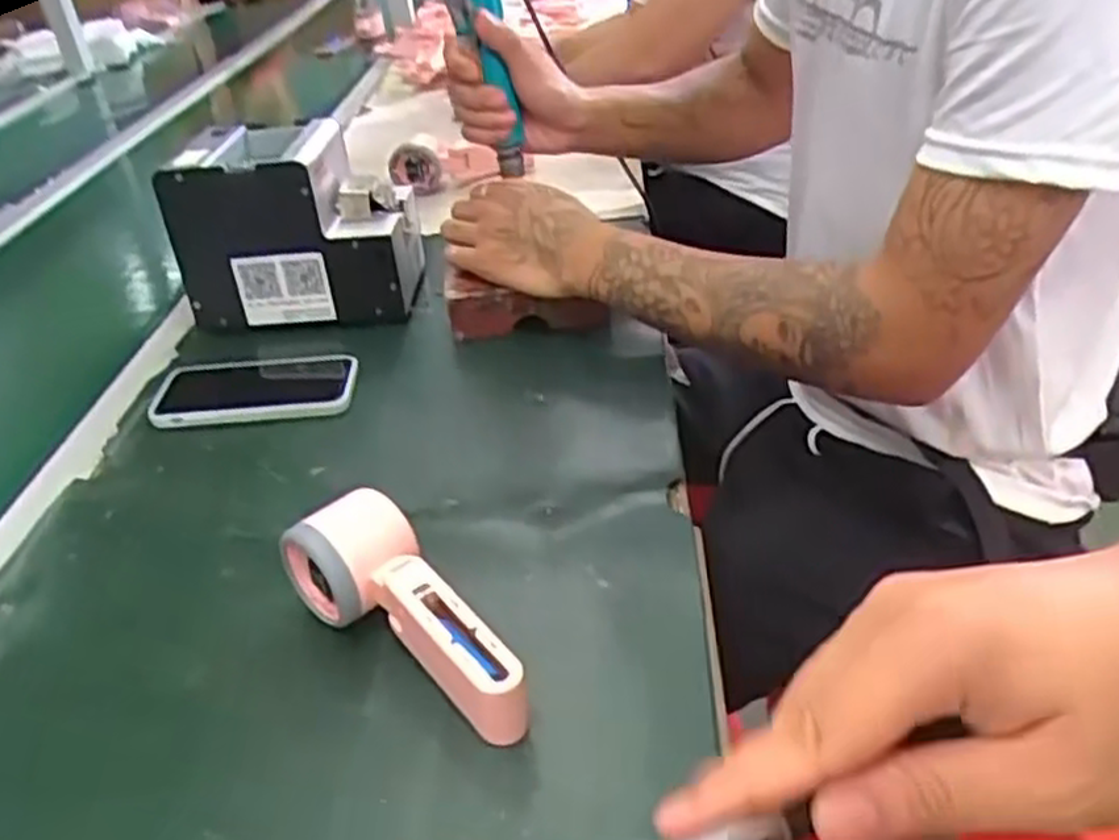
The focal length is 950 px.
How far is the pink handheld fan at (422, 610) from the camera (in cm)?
46.1
